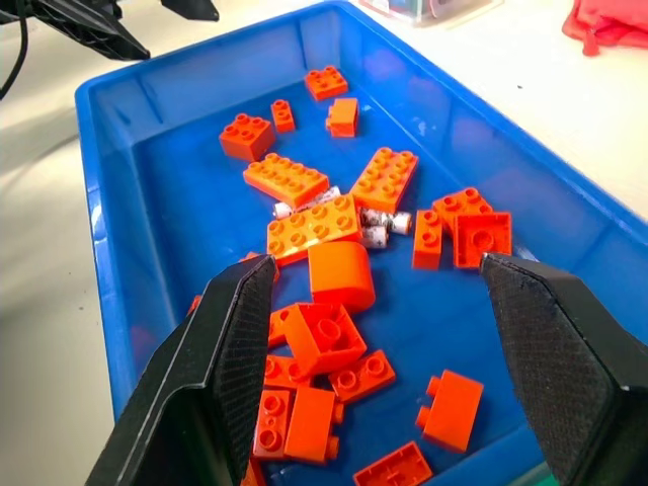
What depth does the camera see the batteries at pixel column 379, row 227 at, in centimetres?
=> 24.4 cm
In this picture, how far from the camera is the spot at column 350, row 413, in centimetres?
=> 18.6 cm
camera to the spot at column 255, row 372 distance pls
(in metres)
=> 0.077 m
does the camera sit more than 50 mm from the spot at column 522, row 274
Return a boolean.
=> true
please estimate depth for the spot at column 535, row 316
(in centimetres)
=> 7.6 cm
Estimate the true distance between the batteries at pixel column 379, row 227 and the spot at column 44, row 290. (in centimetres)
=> 22.1 cm
